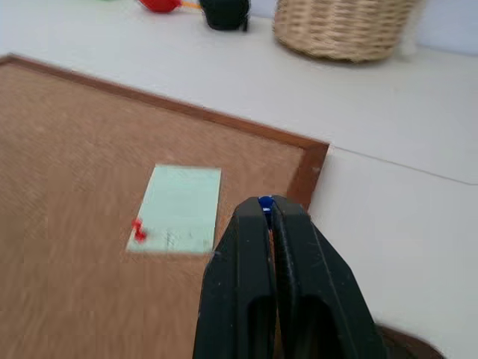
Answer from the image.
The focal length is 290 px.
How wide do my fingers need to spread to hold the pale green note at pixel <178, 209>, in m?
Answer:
0.049 metres.
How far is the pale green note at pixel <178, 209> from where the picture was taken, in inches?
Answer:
7.6 inches.
